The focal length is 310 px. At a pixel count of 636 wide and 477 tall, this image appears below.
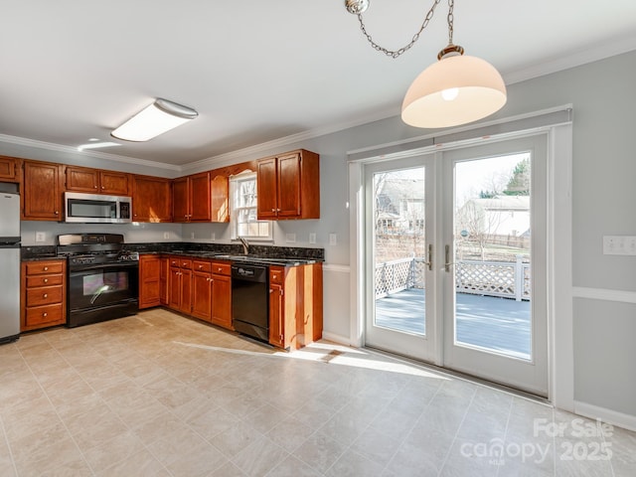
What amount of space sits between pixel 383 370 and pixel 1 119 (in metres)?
4.67

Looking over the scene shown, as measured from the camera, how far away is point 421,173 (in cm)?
295

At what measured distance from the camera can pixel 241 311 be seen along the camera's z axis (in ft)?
11.9

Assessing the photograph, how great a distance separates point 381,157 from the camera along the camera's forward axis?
3.08m

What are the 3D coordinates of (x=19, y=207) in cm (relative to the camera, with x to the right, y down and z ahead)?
(-344, -36, 353)

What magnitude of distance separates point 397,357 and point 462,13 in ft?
9.17

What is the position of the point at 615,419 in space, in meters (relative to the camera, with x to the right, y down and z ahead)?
(1.95, 1.19, 2.01)

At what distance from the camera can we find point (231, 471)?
1.63 m

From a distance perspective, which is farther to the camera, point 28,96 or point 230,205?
point 230,205

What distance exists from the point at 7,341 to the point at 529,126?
5.55 meters

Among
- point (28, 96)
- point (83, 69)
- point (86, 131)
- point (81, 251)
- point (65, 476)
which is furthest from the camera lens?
point (81, 251)

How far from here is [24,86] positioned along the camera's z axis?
2.50 metres

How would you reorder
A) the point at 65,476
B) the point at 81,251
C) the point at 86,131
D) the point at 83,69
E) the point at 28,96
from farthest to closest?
the point at 81,251 → the point at 86,131 → the point at 28,96 → the point at 83,69 → the point at 65,476

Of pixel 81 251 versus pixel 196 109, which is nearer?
pixel 196 109

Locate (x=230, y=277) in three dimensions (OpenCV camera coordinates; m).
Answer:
(-1.09, 0.49, 3.80)

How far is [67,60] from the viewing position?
2.12m

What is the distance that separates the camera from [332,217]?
139 inches

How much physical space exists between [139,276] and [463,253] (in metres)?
4.46

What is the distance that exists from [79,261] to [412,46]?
4.54m

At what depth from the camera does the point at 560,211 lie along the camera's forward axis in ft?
7.07

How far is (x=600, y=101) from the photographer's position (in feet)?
6.70

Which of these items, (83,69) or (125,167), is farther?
(125,167)

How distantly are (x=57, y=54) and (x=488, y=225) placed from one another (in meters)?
3.43
